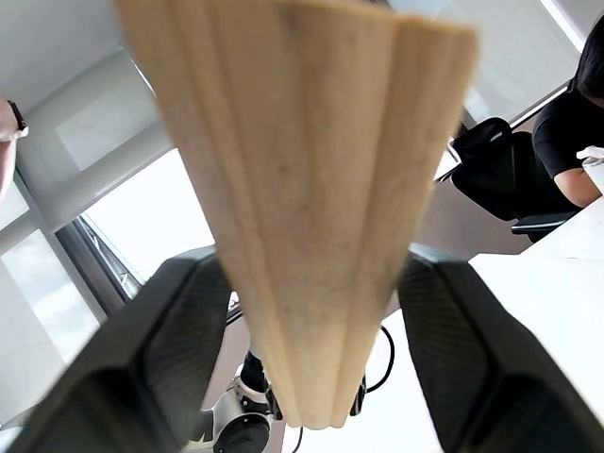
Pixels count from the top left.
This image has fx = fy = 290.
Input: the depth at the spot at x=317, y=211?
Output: 62 millimetres.
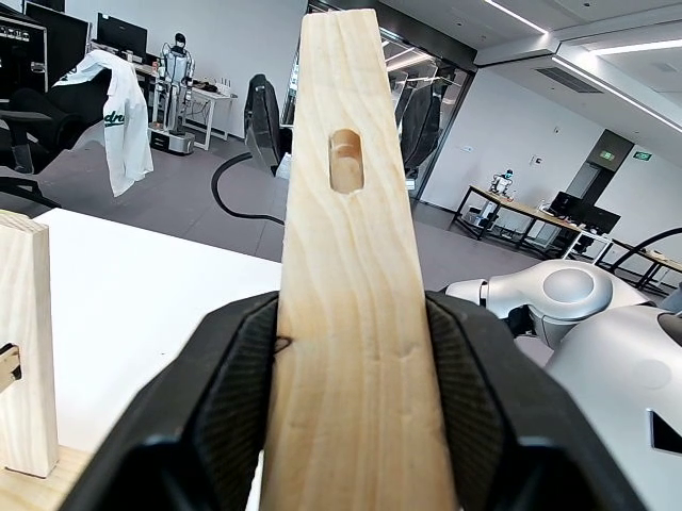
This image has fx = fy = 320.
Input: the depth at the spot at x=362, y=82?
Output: 126 millimetres.
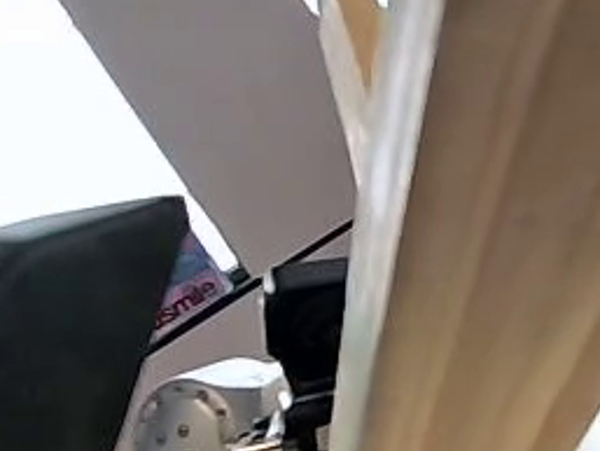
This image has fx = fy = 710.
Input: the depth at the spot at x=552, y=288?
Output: 79 millimetres.
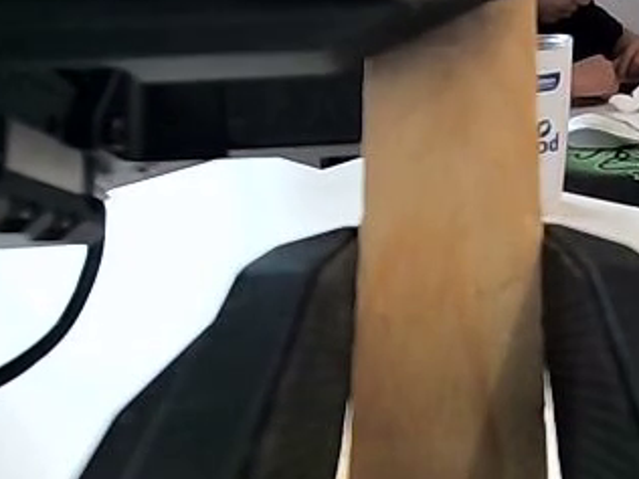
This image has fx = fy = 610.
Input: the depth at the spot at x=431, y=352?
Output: 84 millimetres.
